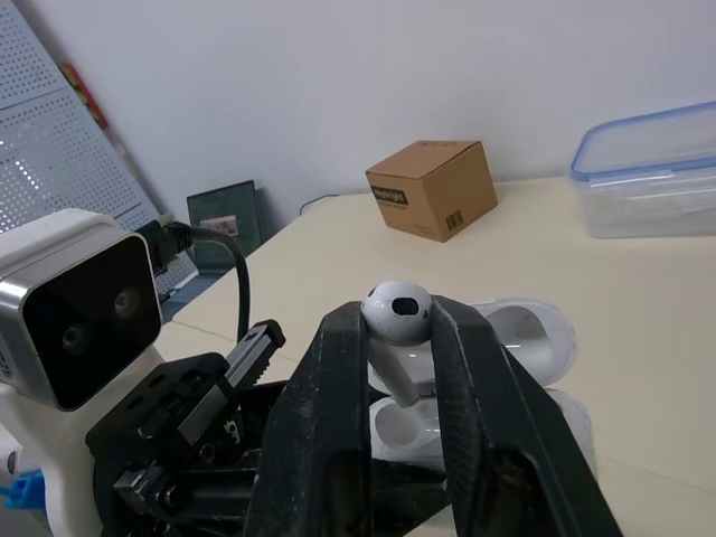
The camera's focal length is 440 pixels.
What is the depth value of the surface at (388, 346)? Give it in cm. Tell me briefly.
The surface at (388, 346) lies at roughly 9.7 cm from the camera.
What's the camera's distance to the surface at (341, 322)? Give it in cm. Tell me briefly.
The surface at (341, 322) sits 8.3 cm from the camera.
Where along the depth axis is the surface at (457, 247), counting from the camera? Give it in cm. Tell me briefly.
Along the camera's viewing axis, the surface at (457, 247) is 53.5 cm out.
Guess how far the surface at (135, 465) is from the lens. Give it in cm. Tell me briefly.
The estimated depth of the surface at (135, 465) from the camera is 11.5 cm.
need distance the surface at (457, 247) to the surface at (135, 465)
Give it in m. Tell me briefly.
From the surface at (457, 247) to the surface at (135, 465) it is 0.463 m.
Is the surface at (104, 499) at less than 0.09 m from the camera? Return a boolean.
false
